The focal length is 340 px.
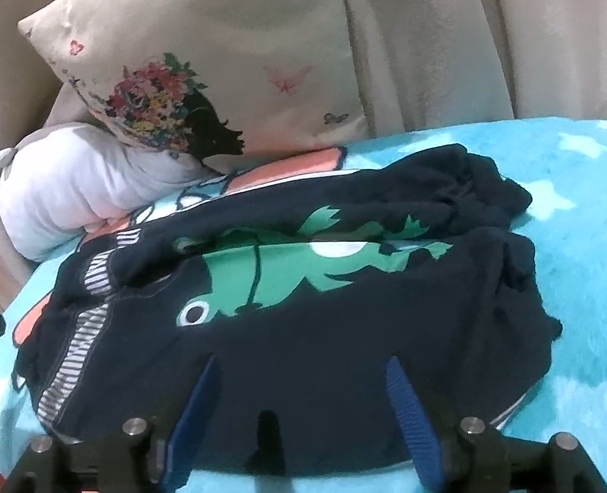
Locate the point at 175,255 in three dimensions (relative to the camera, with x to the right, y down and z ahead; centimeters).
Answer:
(-9.9, 0.6, 24.8)

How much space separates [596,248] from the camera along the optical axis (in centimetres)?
14.8

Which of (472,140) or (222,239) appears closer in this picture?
(222,239)

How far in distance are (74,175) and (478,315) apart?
45.8 cm

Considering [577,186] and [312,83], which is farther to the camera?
[312,83]

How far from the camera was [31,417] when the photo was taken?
0.20m

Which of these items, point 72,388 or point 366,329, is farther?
point 72,388

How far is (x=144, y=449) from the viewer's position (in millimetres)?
64

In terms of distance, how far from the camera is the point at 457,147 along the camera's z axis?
21.5 centimetres

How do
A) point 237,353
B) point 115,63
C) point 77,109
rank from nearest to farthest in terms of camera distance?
point 237,353, point 115,63, point 77,109

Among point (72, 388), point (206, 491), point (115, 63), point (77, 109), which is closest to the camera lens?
point (206, 491)

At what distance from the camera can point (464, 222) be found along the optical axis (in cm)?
18.3

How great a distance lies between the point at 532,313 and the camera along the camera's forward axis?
0.12m

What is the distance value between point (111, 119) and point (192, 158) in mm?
112

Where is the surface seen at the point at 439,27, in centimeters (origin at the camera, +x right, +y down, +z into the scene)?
(12.7, -21.0, 25.3)

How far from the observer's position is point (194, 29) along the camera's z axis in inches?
8.95

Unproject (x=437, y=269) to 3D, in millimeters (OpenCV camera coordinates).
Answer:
(66, 11, 159)

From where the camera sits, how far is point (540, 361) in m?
0.10

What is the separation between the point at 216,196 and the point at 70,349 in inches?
8.52

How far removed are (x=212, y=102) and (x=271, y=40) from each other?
0.267ft

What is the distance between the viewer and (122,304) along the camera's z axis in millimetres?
256

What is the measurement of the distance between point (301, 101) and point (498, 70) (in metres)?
0.21

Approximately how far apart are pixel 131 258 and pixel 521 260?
276 millimetres
